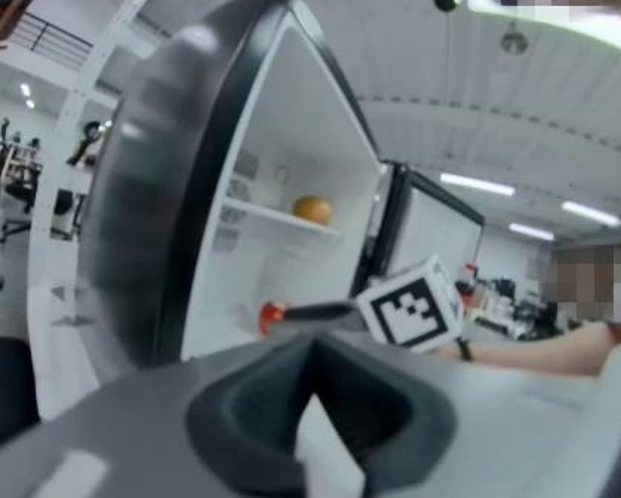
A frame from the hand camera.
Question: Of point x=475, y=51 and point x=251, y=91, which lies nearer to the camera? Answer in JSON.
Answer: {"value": "point x=251, y=91"}

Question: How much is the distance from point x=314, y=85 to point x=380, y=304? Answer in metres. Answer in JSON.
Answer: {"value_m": 0.230}

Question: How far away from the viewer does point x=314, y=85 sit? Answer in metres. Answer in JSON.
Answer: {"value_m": 0.204}

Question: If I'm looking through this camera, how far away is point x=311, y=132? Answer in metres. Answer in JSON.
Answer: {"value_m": 0.329}

